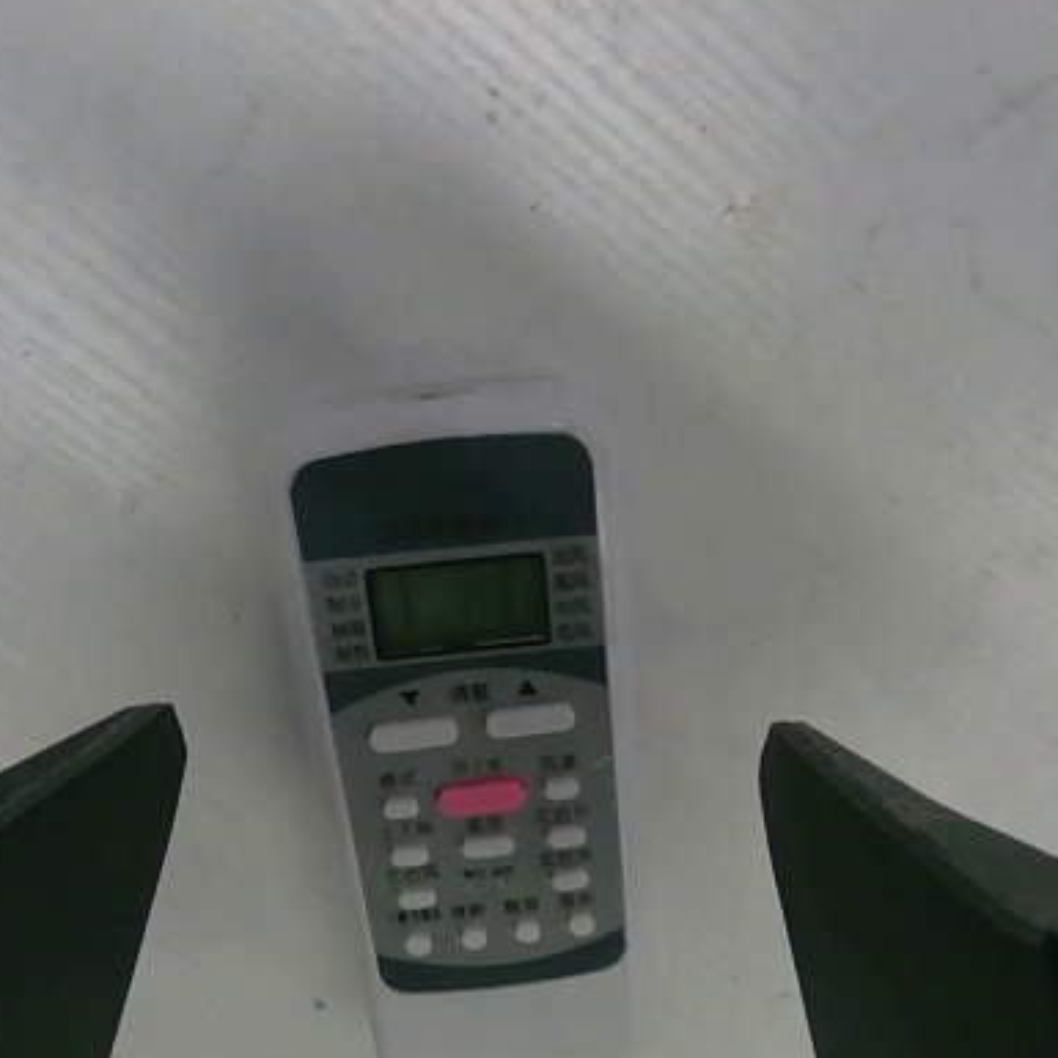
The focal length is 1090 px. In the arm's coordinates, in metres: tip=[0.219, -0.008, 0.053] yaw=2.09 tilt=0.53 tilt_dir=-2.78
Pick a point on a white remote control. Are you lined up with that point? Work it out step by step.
White remote control: at (449, 572)
Spot straight below the gripper: (460, 672)
Gap right in the image ~ -0.001 m
Gap up in the image ~ 0.016 m
Image right, in the arm's axes = (cos(yaw), sin(yaw)) = (cos(2.09), sin(2.09)) = (-0.496, 0.868)
Image up, in the arm's axes = (-sin(yaw), cos(yaw)) = (-0.868, -0.496)
Move = gap right * image right + gap up * image up = -0.001 * (-0.496, 0.868) + 0.016 * (-0.868, -0.496) = (-0.013, -0.009) m
New position = tip + move = (0.219, -0.008) + (-0.013, -0.009) = (0.206, -0.017) m
Distance to move = sqrt((-0.013)**2 + (-0.009)**2) = 0.016 m
Lined up (within 0.02 m)? 0.016 < 0.02, so yes
